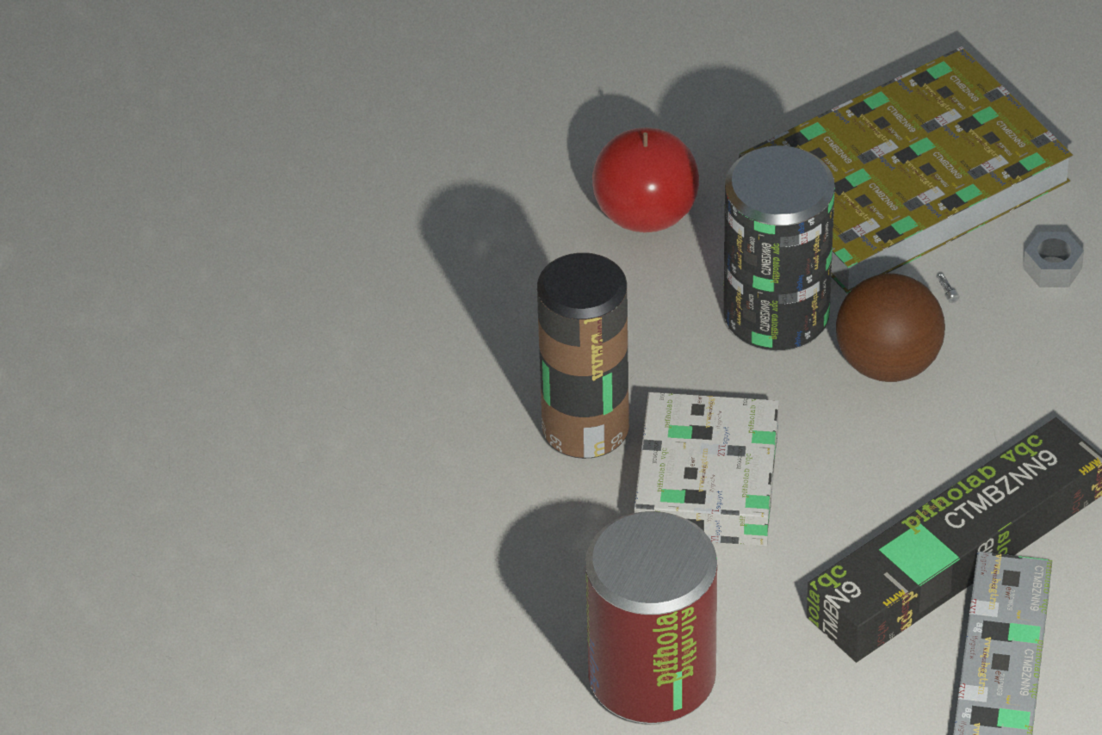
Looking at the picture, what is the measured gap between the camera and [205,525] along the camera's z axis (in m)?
2.54

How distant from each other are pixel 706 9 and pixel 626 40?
0.06 meters

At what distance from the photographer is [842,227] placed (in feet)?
8.73

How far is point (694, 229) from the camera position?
106.12 inches

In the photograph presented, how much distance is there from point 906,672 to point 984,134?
0.42 m

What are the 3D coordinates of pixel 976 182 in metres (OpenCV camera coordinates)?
(0.270, -0.117, 2.683)

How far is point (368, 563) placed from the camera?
2.52m

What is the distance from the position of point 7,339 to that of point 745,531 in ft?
1.60

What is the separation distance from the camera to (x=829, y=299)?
8.596 feet

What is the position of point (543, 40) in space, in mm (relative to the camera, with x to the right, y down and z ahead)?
(-5, -218, 2814)

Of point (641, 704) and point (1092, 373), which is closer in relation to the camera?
point (641, 704)

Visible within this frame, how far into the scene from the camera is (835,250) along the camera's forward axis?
2.65 metres

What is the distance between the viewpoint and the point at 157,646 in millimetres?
2482

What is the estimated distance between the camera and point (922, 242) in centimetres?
266.9

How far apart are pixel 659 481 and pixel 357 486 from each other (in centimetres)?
18.5

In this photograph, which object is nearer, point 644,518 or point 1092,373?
point 644,518
